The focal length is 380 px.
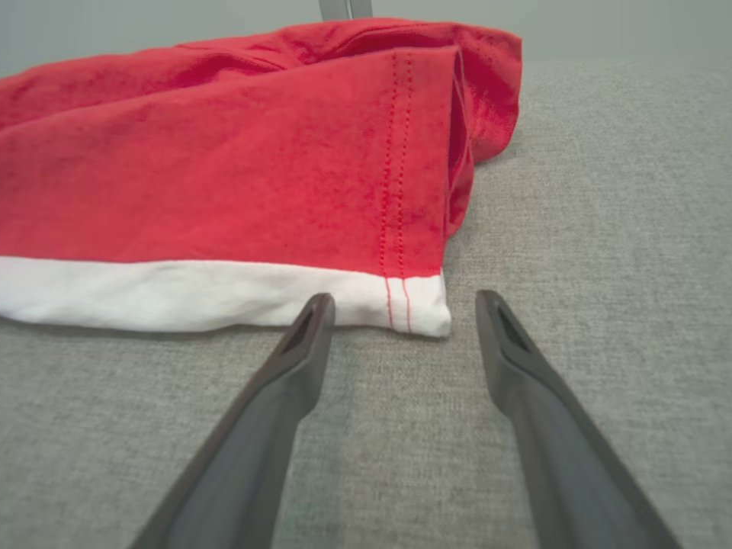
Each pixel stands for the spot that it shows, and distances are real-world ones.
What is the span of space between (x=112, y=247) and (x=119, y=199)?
0.016m

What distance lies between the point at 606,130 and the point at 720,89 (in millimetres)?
85

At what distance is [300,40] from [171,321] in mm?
122

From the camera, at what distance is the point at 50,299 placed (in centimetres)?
12.9

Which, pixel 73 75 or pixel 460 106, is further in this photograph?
pixel 73 75

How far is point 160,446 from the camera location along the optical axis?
104 millimetres

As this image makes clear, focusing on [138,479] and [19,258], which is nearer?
[138,479]

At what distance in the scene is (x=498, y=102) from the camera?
0.489 feet

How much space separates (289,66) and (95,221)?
9.4 cm

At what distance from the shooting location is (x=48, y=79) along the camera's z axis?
157 millimetres

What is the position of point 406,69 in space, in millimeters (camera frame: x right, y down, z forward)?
(12, -62, 112)

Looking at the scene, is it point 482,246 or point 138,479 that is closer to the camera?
point 138,479

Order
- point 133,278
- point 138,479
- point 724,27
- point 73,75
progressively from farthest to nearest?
point 724,27 → point 73,75 → point 133,278 → point 138,479

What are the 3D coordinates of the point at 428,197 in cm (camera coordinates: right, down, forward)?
(1.9, -2.3, 11.0)

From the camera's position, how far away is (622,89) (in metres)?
0.194

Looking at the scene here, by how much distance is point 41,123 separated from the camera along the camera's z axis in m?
0.134

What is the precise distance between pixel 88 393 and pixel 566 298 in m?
0.149

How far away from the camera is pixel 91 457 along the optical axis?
10.5 cm

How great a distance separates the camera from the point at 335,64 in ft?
0.394

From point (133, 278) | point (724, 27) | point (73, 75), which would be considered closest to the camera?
point (133, 278)

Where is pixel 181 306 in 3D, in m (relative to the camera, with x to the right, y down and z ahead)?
(-0.057, 0.010, 0.120)

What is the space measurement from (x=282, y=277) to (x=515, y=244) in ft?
0.258

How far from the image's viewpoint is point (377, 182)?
113 mm
